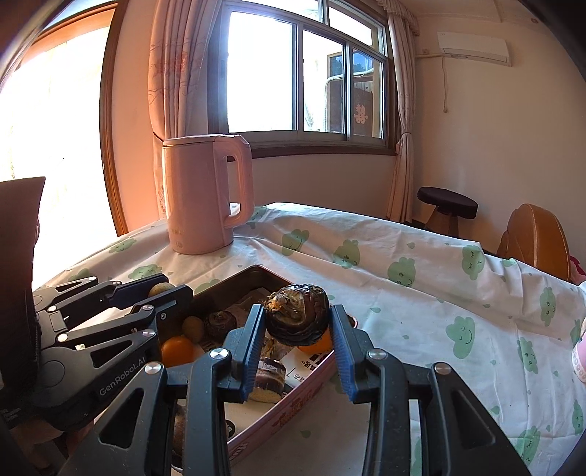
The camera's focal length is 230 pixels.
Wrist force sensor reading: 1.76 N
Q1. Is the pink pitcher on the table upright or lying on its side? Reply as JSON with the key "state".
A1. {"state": "upright"}

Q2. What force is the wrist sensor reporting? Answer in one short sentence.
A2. The wrist sensor is reporting a force of 1.76 N.

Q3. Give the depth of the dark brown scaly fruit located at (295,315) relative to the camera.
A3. About 110 mm

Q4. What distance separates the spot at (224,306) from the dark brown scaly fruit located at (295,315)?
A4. About 180 mm

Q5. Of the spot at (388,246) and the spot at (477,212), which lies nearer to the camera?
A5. The spot at (388,246)

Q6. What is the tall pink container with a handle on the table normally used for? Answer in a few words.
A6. Holding and pouring drinks

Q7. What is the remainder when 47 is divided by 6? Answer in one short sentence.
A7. The remainder is 5.

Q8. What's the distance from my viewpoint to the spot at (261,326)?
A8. About 106 mm

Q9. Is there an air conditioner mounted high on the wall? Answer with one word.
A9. Yes

